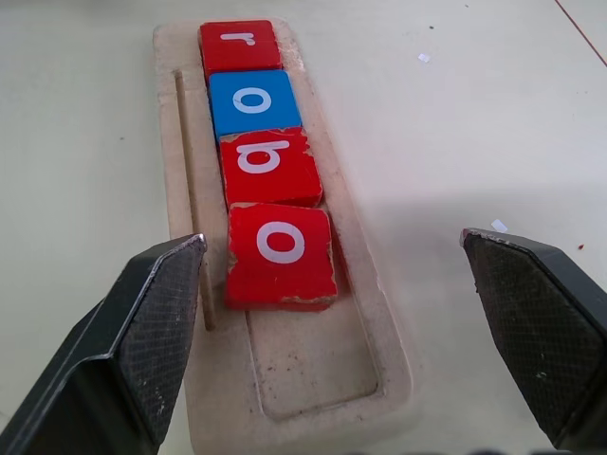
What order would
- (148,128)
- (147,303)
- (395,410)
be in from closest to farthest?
(147,303) < (395,410) < (148,128)

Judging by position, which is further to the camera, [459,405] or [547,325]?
[459,405]

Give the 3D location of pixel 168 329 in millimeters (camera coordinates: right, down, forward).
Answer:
(-25, 20, 73)

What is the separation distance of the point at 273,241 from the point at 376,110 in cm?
8.1

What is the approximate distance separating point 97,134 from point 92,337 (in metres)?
0.11

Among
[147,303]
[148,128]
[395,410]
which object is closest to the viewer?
[147,303]

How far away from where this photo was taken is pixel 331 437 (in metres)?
0.10

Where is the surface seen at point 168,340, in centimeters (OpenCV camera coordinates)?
(-2.5, 2.2, 7.2)

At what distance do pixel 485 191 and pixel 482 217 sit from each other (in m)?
0.01

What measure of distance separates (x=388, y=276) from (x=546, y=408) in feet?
0.18

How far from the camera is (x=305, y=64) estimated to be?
16.8cm

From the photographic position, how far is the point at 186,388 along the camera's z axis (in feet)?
0.32

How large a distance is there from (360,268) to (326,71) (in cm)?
9.7

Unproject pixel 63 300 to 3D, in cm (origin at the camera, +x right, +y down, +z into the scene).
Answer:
(-7.0, 2.2, 11.0)

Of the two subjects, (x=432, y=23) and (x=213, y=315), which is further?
(x=432, y=23)

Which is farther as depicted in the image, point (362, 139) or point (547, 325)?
point (362, 139)

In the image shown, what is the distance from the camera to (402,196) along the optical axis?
0.443 feet

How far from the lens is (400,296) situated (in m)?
0.12

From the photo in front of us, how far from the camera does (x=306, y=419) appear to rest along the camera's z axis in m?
0.10

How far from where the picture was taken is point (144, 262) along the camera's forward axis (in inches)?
2.91

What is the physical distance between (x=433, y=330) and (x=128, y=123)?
13.2cm

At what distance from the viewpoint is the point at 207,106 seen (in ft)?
0.48

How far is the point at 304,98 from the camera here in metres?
0.15
